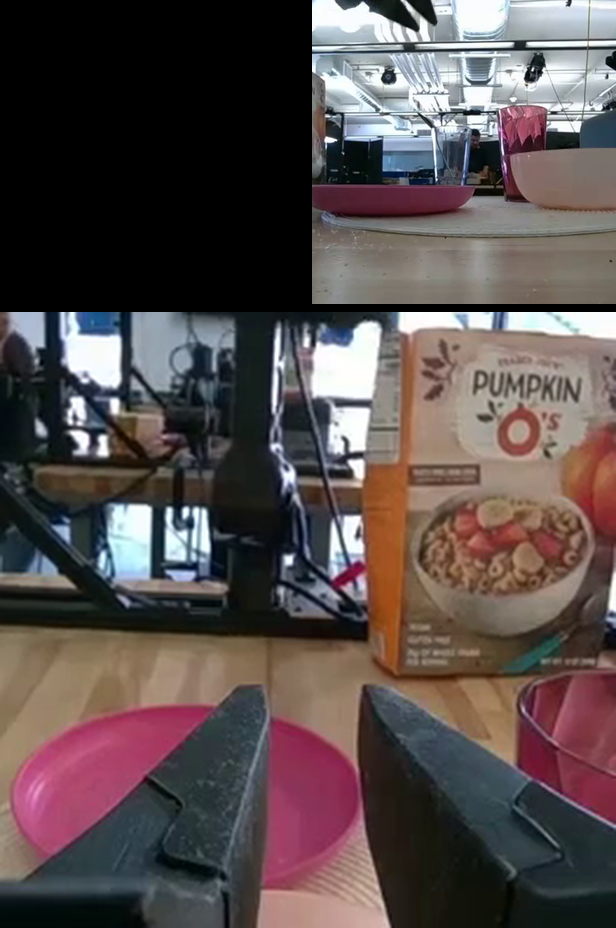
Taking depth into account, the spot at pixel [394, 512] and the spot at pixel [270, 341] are 18.7 cm apart.
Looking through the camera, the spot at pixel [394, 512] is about 64.3 cm away.
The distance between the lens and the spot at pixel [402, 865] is 9.0 cm.
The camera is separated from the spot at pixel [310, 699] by 60.8 cm.
